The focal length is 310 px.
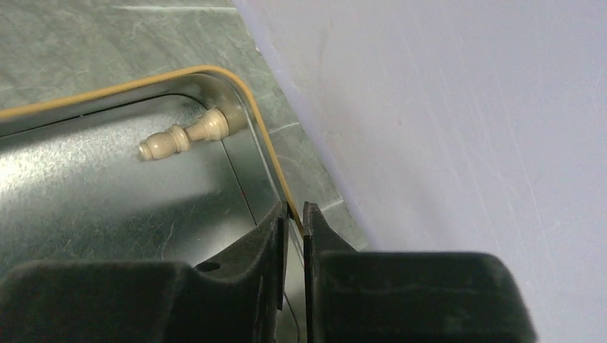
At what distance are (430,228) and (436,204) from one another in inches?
0.96

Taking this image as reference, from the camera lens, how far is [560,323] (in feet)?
0.616

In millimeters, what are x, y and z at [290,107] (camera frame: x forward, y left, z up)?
(214, 13, 43)

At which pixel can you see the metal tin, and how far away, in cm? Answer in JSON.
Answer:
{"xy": [107, 207], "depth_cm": 14.8}

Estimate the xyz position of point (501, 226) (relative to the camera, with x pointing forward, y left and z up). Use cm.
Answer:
(17.6, -11.0, -3.2)

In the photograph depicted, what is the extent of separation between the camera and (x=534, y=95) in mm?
126

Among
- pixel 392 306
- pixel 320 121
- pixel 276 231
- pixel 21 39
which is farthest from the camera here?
pixel 320 121

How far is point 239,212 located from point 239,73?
0.085m

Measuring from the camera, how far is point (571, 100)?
4.67 inches

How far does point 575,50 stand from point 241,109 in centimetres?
14.8

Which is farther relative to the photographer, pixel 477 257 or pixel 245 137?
pixel 245 137

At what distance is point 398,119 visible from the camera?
178 mm

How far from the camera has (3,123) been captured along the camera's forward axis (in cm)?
12.5

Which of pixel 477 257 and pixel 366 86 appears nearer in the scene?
pixel 477 257

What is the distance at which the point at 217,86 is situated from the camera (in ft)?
0.562

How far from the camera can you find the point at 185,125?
0.555 feet

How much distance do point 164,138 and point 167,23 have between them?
0.065 metres

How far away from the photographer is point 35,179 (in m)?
0.135
